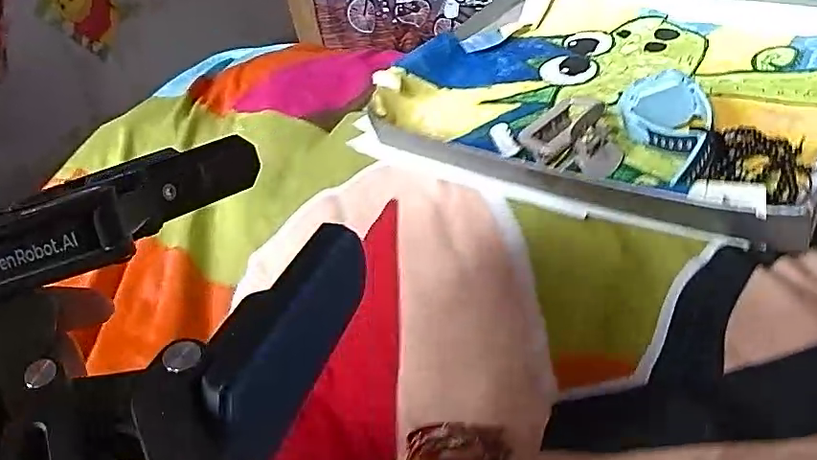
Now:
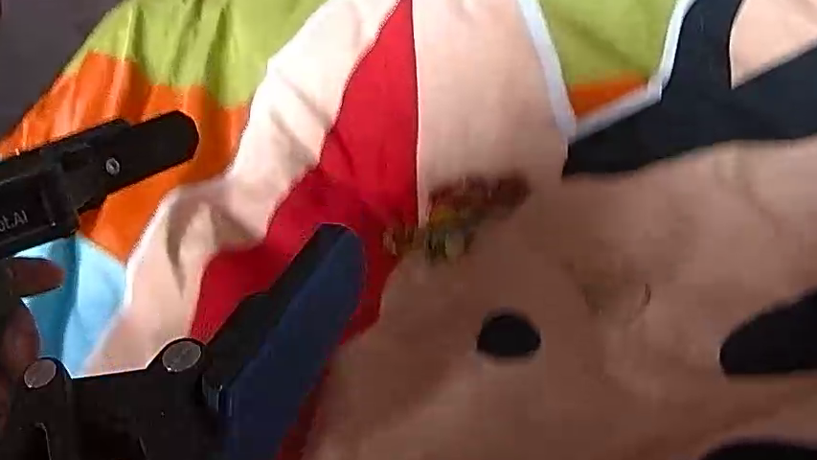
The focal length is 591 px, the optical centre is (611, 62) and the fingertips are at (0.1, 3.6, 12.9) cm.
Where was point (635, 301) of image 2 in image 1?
out of view
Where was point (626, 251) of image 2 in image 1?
out of view
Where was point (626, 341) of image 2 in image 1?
out of view
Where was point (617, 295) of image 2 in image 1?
out of view
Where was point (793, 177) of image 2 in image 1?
out of view
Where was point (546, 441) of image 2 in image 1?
out of view
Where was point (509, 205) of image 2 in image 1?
out of view
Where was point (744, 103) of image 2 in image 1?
[735, 398]
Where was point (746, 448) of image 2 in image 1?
out of view
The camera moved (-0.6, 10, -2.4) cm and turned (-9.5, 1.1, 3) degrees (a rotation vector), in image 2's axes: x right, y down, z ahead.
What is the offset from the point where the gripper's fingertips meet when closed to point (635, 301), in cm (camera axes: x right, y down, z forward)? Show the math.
Same point in image 1: out of view, so can't triangulate
Depth ~ 27.0 cm
Right of the camera ~ 1.2 cm
Down from the camera ~ 11.6 cm
Offset = (right, down, depth) - fingertips = (1.2, 11.6, 27.0) - (0.1, 3.6, 12.9) = (1.1, 8.0, 14.1) cm
Would the fingertips close on that exact spot? no
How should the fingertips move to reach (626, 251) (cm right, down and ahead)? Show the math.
Same point in image 1: out of view, so can't triangulate
Depth ~ 29.2 cm
Right of the camera ~ 0.8 cm
Down from the camera ~ 9.7 cm
Offset = (right, down, depth) - fingertips = (0.8, 9.7, 29.2) - (0.1, 3.6, 12.9) = (0.7, 6.1, 16.3) cm
Would the fingertips close on that exact spot? no
